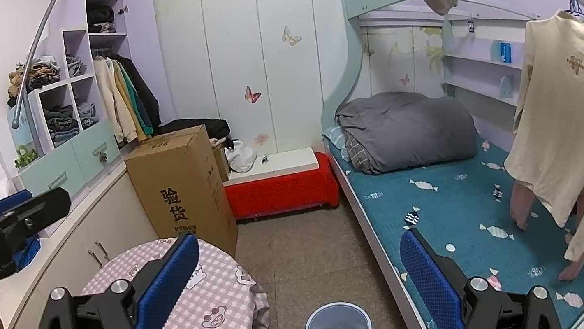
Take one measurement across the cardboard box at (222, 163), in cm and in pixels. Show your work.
True span ≈ 24.9 cm
Edges: (217, 146), (227, 180)
Apparent span = √((227 − 217)² + (180 − 146)²) = 35 px
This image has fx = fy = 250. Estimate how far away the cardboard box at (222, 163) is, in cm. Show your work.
Depth = focal length × true span ÷ apparent span = 250 × 24.9 ÷ 35 = 177.9 cm
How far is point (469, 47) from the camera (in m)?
1.515
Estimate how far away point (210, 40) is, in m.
1.627
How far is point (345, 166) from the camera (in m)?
1.601
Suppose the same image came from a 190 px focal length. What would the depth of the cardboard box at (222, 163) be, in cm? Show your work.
Depth = focal length × true span ÷ apparent span = 190 × 24.9 ÷ 35 = 135.2 cm
